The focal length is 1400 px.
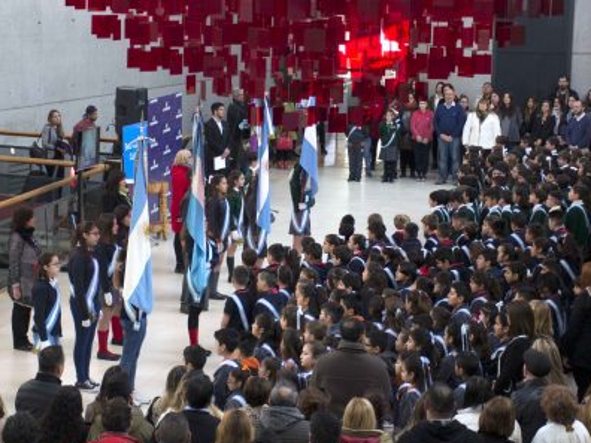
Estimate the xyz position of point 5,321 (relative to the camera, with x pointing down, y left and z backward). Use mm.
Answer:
(961, 2790, -13431)

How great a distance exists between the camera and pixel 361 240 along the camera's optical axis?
39.8 ft

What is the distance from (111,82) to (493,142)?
6062 millimetres

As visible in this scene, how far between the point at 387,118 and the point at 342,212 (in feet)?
8.75

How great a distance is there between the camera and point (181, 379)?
709 cm

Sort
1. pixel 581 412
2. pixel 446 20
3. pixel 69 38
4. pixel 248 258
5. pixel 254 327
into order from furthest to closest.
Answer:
pixel 69 38 > pixel 248 258 > pixel 254 327 > pixel 581 412 > pixel 446 20

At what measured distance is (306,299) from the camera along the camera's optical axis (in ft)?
32.9

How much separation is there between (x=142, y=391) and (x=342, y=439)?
5.15 metres

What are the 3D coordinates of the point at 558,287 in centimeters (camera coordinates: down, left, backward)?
(50, -200, -1068)

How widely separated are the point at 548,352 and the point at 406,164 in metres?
14.9

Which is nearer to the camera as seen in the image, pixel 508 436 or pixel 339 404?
pixel 508 436

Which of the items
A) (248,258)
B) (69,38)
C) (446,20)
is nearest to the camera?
(446,20)

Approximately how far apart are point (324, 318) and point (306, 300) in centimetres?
68

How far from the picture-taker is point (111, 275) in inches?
462

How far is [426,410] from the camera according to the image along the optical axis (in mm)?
6475

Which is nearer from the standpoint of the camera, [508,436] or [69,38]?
[508,436]

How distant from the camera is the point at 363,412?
264 inches

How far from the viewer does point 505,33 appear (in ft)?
20.8

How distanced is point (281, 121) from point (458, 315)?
3.39 metres

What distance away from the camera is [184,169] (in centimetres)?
1512

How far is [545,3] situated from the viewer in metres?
6.09

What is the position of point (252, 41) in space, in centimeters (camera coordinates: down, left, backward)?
(-75, 18, -584)

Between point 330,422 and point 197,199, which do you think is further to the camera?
point 197,199
